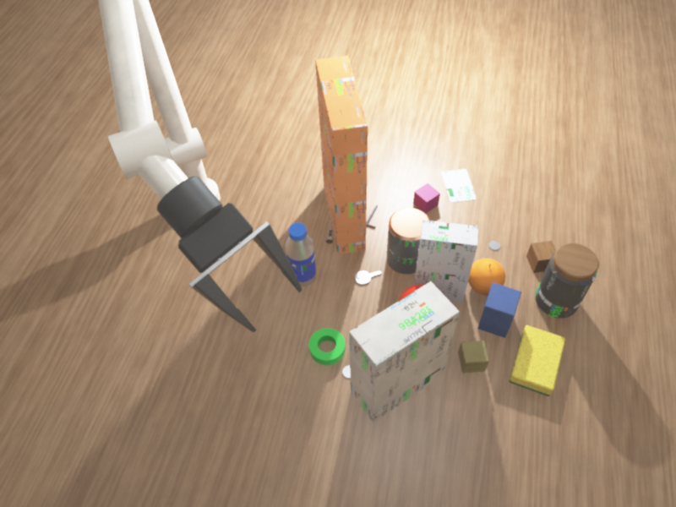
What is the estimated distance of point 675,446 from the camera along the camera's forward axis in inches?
35.75

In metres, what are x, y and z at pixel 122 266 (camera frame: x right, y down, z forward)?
(-0.411, 0.025, 1.139)

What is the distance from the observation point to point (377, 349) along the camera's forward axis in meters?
0.794

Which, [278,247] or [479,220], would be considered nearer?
[278,247]

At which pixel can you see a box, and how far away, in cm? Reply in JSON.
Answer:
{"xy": [343, 152], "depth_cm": 93.1}

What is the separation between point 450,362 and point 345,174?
360mm

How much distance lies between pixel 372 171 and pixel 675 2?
41.18 inches

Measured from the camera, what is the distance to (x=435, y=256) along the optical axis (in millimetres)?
974

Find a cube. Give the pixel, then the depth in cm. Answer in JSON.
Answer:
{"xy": [540, 255], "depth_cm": 107.9}

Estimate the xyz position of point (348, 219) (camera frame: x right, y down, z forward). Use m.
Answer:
(0.019, -0.061, 1.063)

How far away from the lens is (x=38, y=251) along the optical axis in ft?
3.829

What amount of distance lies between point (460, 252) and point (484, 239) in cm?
22.1

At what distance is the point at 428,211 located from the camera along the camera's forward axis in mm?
1200

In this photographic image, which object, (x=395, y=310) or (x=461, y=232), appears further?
(x=461, y=232)

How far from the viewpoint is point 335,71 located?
0.976 meters

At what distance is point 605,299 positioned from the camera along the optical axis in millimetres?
1067

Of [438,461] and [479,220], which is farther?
[479,220]

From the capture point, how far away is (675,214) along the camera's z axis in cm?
117.9

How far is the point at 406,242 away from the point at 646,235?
0.493m

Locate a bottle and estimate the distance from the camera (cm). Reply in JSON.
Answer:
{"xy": [301, 254], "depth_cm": 102.3}
